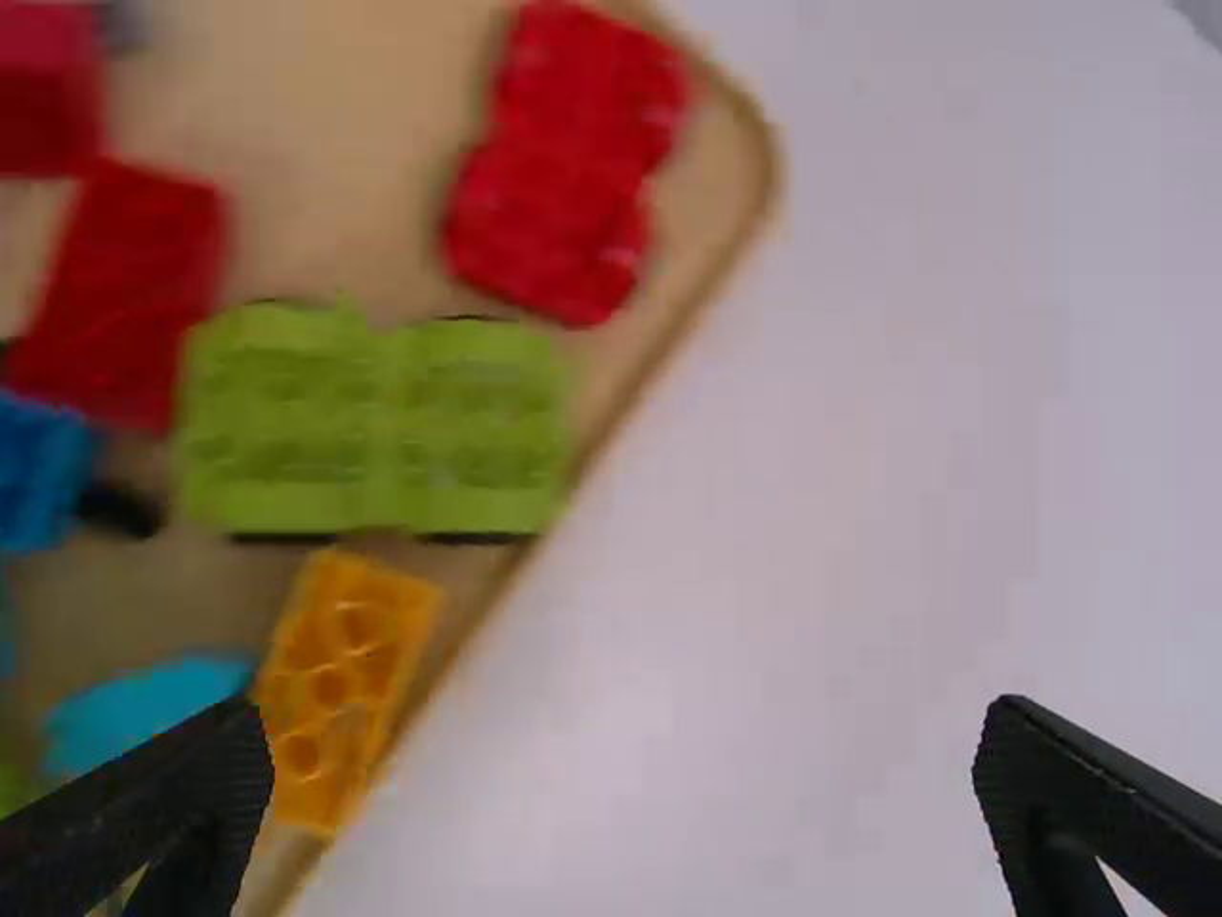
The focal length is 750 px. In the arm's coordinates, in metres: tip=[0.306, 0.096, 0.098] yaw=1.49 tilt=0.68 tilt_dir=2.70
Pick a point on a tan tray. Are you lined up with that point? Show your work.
Tan tray: at (342, 113)
Going straight down, the gripper lands at: (505, 657)
Gap right in the picture ≈ -0.055 m
Gap up in the picture ≈ 0.160 m
Picture right, in the arm's axes = (cos(yaw), sin(yaw)) = (cos(1.49), sin(1.49)) = (0.081, 0.997)
Picture up, in the arm's axes = (-sin(yaw), cos(yaw)) = (-0.997, 0.081)
Move = gap right * picture right + gap up * picture up = -0.055 * (0.081, 0.997) + 0.160 * (-0.997, 0.081) = (-0.164, -0.042) m
Target = tip + move = (0.306, 0.096) + (-0.164, -0.042) = (0.142, 0.054) m
Distance to move = sqrt((-0.164)^2 + (-0.042)^2) = 0.169 m
Lined up (within 0.02 m)? 0.169 >= 0.02, so no
